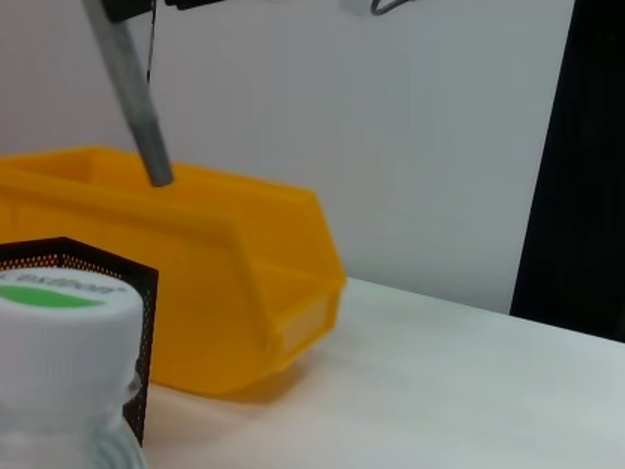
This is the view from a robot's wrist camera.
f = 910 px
Looking through the camera, the spot at pixel 257,62 is about 35.4 in away.
From the look of it, the spot at pixel 469,468 is 20.6 in from the camera.
Seen from the camera, the spot at pixel 287,29 lies at a depth of 34.9 in.
Behind the spot at pixel 174,298, at a greater camera distance, sits the spot at pixel 570,164, by 45.6 in.
The segment joining the spot at pixel 603,396 and the spot at pixel 287,29 has a length of 17.9 in.
The spot at pixel 293,194 sits 25.3 in from the camera.
In camera coordinates, the spot at pixel 603,396 has a depth of 26.3 in.
